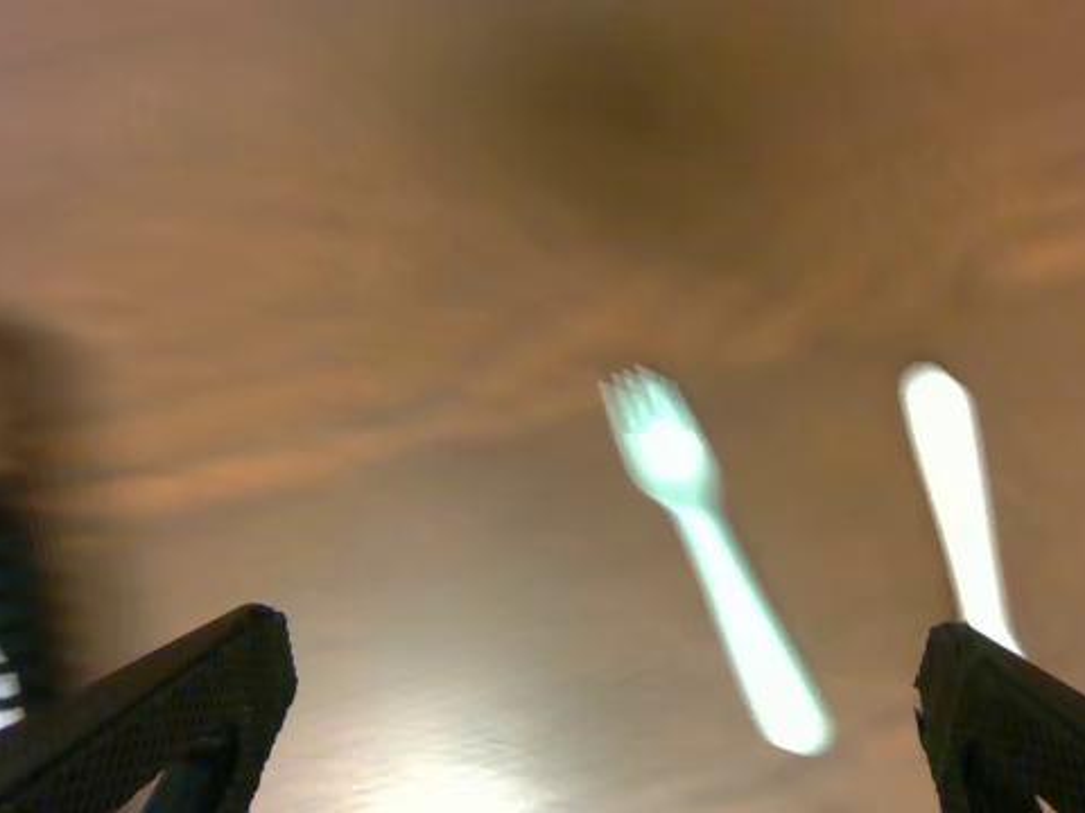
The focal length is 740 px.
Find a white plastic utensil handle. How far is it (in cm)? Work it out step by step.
Position in the image: (783, 698)
Opposite edges: (688, 508), (811, 755)
Apparent span = √((811 − 688)² + (755 − 508)²) = 276 px
Physical span ≈ 10.9 cm
Depth = focal length × physical span ÷ apparent span = 740 × 10.9 ÷ 276 = 29.2 cm
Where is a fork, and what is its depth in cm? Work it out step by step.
Position in the image: (667, 455)
Opposite edges: (625, 372), (815, 752)
Apparent span = √((815 − 625)² + (752 − 372)²) = 425 px
Physical span ≈ 17.0 cm
Depth = focal length × physical span ÷ apparent span = 740 × 17.0 ÷ 425 = 29.6 cm
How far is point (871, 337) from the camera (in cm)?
30.3
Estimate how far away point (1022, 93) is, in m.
0.31
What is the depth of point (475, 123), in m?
0.31
